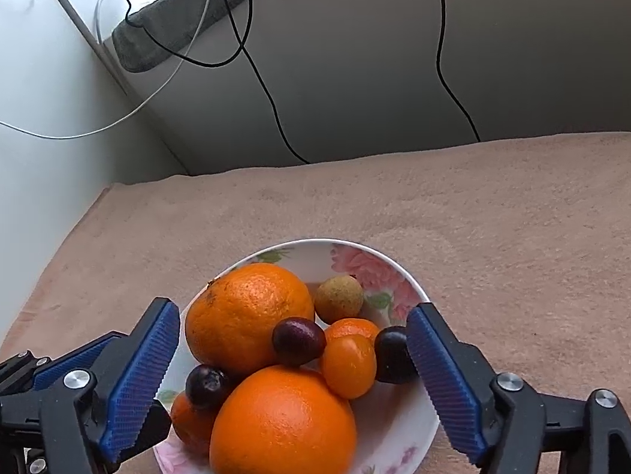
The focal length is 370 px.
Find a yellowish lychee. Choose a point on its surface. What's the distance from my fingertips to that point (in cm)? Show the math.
Where the fingertips would meet: at (293, 311), depth ≈ 12.9 cm
Yellowish lychee: at (339, 299), depth ≈ 19.0 cm
Forward = object depth − fingertip depth = 19.0 − 12.9 = 6.1 cm
Right of the fingertips ≈ 2.5 cm
Down from the fingertips ≈ 1.1 cm
Straight-line distance = √(forward² + right² + down²) = √(6.1² + 2.5² + 1.1²) = 6.7 cm
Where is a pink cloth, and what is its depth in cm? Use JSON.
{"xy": [588, 263], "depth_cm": 16.4}
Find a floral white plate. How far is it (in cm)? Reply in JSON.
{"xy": [399, 455], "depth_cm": 13.1}
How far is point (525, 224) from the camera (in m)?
0.204
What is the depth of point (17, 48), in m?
0.394
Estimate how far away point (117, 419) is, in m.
0.066
